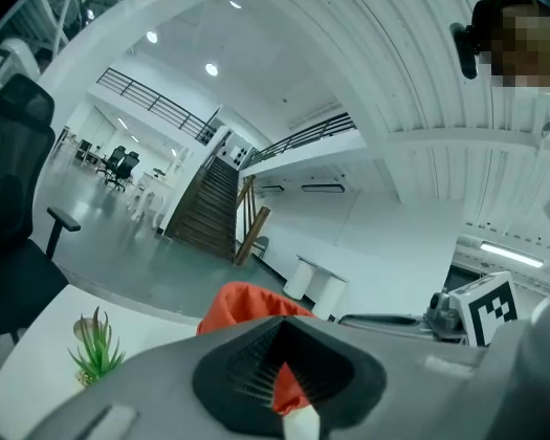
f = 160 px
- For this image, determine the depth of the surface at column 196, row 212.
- 3.07 metres
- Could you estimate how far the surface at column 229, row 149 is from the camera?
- 5.73 metres
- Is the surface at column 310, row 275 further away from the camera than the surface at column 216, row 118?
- no
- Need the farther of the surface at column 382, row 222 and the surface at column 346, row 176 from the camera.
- the surface at column 346, row 176
